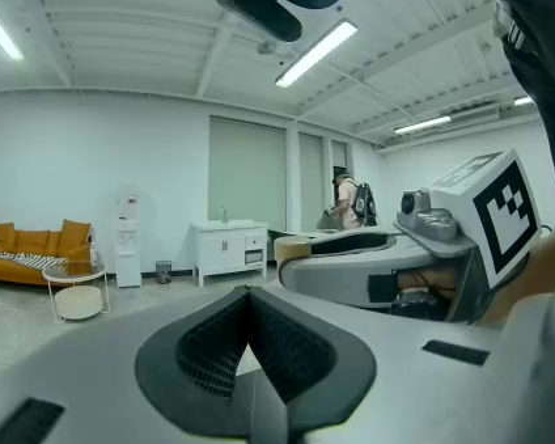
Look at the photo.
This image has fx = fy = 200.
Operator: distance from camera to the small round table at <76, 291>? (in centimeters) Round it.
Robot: 141 centimeters
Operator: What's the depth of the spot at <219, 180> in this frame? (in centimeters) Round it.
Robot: 332 centimeters
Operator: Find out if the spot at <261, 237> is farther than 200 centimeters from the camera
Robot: yes
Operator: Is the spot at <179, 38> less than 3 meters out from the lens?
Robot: yes
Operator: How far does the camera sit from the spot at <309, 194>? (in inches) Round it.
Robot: 178 inches
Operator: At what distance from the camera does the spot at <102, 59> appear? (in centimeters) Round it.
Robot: 150 centimeters
